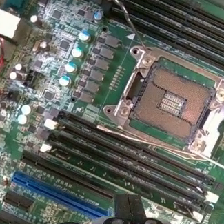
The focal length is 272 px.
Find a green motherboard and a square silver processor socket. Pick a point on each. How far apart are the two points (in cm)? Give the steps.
Green motherboard: pixel (59, 54), depth ≈ 23.5 cm
Square silver processor socket: pixel (170, 99), depth ≈ 23.3 cm
Gap in the image plane ≈ 10.3 cm
Depth gap = 23.5 - 23.3 = 0.2 cm
Distance = sqrt(gap in the image plane^2 + depth gap^2) = sqrt(10.3^2 + 0.2^2) = 10.3 cm
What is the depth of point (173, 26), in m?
0.225
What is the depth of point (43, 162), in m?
0.234
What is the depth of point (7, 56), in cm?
22.8
